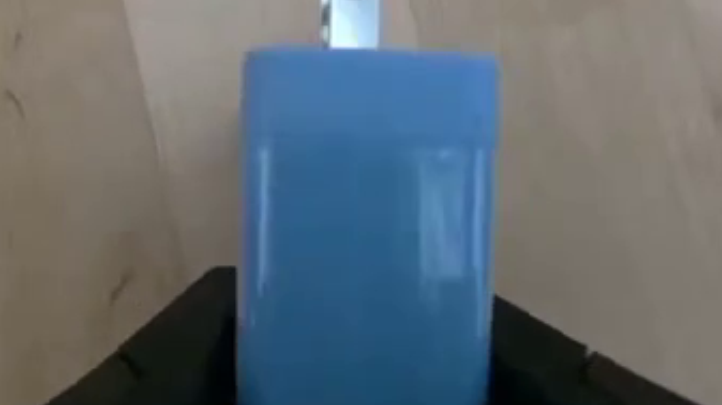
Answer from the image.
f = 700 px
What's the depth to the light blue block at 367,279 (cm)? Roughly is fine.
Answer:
Close to 7 cm.
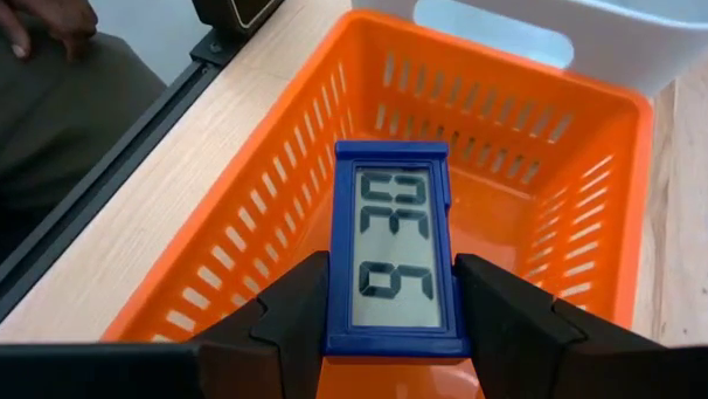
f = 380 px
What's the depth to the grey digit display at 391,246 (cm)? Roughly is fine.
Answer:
Close to 10 cm.
